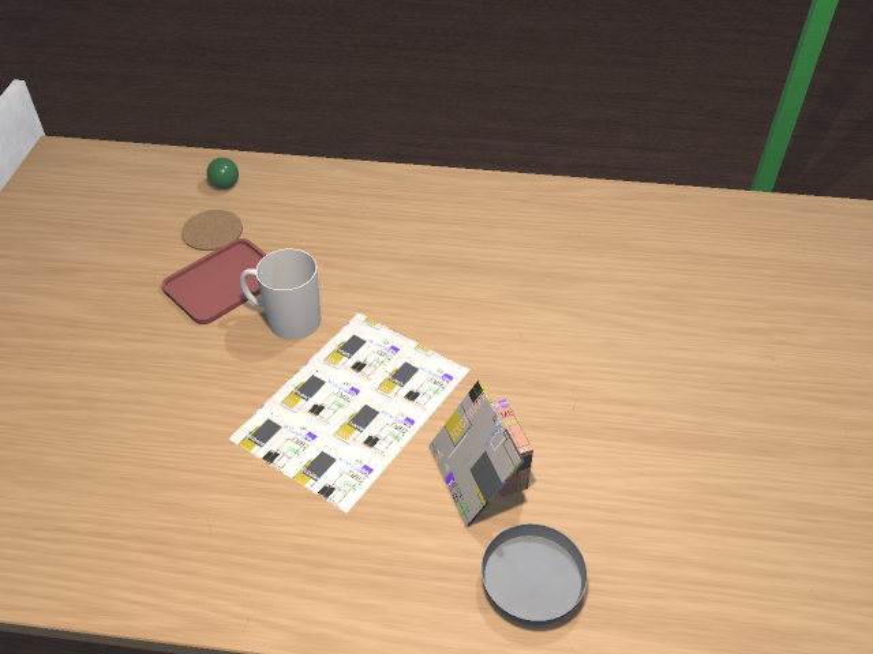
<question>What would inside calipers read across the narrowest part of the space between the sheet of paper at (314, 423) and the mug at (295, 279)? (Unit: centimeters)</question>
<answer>3.1 cm.</answer>
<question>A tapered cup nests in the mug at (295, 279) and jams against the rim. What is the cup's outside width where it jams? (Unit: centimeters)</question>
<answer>8.7 cm.</answer>
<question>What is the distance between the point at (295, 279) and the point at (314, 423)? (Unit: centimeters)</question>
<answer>25.0 cm.</answer>
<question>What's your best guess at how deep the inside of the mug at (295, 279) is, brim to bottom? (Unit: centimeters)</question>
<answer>10.3 cm.</answer>
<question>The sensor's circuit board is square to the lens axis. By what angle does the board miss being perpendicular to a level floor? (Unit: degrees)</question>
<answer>47°.</answer>
